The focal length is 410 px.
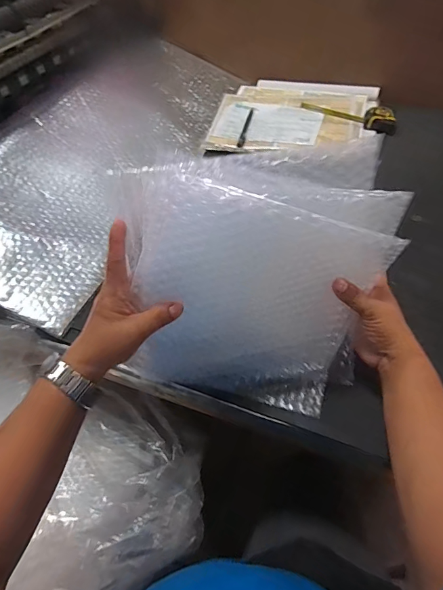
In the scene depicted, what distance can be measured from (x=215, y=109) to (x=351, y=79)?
32.1 cm

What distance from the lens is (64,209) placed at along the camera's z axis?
0.667 metres

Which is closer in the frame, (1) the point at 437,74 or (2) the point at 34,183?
(2) the point at 34,183

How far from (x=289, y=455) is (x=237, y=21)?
3.086ft

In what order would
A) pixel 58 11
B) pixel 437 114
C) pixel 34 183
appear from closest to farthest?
pixel 34 183, pixel 58 11, pixel 437 114

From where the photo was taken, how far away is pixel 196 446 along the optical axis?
0.554m

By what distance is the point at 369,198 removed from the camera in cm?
38.2

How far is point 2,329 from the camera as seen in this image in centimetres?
55.2

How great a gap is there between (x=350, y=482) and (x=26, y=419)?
54.0 centimetres

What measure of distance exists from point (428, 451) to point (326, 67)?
34.93 inches

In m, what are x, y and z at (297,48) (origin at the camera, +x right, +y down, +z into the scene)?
(0.173, -0.567, 0.931)

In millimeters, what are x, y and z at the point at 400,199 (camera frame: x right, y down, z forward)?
(171, -92, 387)

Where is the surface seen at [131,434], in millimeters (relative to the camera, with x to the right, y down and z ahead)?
(-136, 211, 613)

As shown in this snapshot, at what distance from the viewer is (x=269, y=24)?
0.908m

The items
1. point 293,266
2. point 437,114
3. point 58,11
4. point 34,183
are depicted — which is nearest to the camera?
point 293,266

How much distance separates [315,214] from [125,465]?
43.1 centimetres

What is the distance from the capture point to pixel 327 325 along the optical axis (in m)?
0.459

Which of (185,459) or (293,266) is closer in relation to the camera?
(293,266)

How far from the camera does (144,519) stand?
0.456 meters

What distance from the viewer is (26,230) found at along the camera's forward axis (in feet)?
2.022

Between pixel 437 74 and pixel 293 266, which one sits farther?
pixel 437 74

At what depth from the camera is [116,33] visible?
0.945 metres

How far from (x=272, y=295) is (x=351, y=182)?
13.5cm
